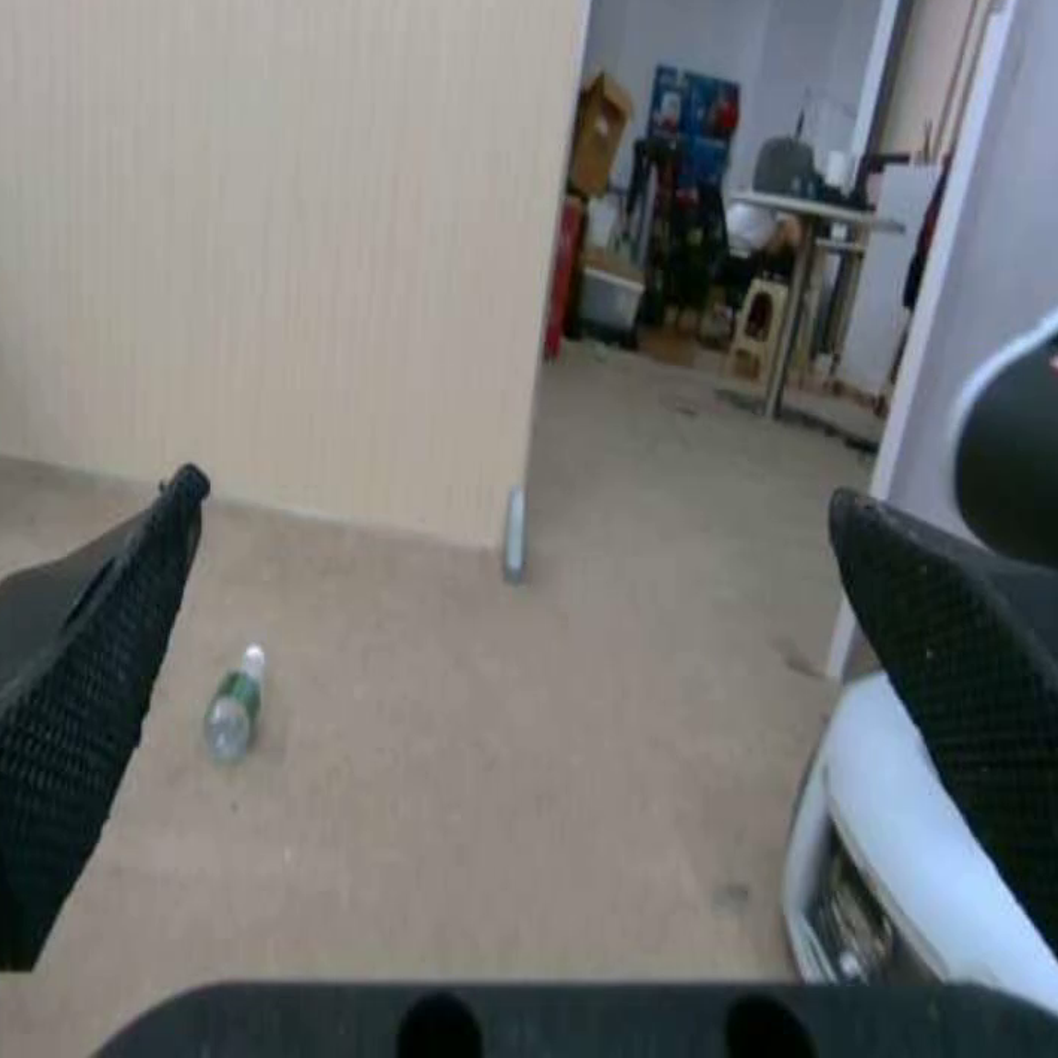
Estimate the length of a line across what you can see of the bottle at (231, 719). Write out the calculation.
Real size ≈ 15.0 cm
Endpoints: (222, 761), (249, 645)
Size in the image = √((249 − 222)² + (761 − 645)²) = 119 px
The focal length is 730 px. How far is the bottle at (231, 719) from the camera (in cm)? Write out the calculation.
Depth = focal length × real size / size in the image = 730 × 15.0 / 119 = 92.0 cm
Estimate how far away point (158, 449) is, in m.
1.50
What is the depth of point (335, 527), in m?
1.50
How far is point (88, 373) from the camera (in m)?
1.46
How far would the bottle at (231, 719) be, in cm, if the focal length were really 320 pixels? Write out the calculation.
Depth = focal length × real size / size in the image = 320 × 15.0 / 119 = 40.3 cm
